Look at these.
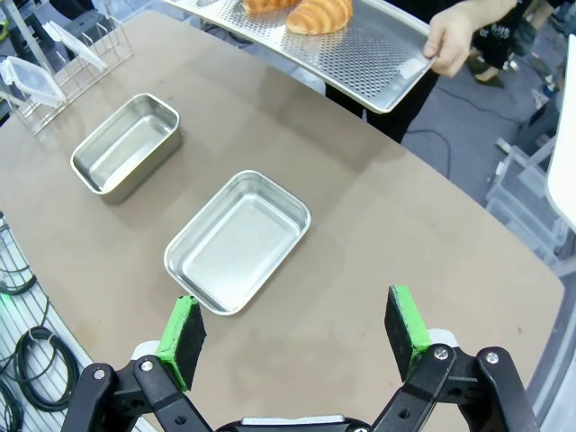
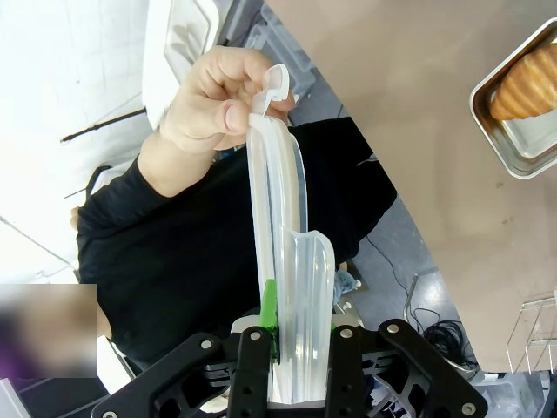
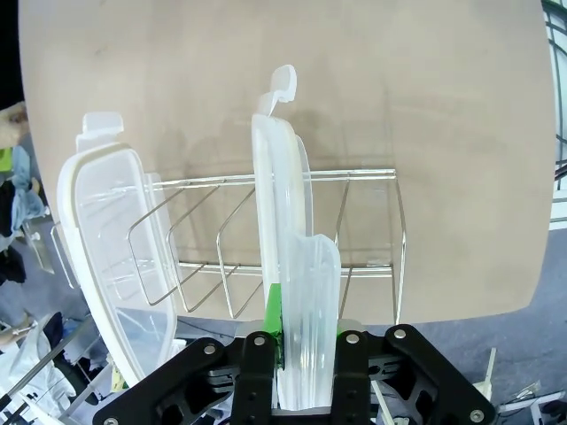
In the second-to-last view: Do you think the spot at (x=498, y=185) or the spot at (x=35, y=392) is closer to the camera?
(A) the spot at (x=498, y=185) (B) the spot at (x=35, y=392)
(A)
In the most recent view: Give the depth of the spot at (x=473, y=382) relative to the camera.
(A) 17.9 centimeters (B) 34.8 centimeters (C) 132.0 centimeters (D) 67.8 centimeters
(C)
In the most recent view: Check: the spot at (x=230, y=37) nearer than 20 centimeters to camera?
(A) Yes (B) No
(B)
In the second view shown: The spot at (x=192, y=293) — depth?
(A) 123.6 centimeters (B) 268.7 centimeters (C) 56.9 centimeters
(C)
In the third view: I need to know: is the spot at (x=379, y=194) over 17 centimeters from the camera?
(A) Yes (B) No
(A)
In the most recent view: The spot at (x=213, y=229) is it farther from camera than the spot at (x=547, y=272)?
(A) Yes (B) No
(B)
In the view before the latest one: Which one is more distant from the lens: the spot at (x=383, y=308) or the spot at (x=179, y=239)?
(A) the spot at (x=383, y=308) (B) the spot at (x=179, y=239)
(A)
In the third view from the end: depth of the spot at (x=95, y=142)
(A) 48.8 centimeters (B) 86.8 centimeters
(A)
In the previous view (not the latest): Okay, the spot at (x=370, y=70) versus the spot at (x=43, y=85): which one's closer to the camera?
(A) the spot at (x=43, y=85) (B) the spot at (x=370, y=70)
(B)
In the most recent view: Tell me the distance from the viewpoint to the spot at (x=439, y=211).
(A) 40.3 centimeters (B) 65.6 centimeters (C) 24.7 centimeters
(C)
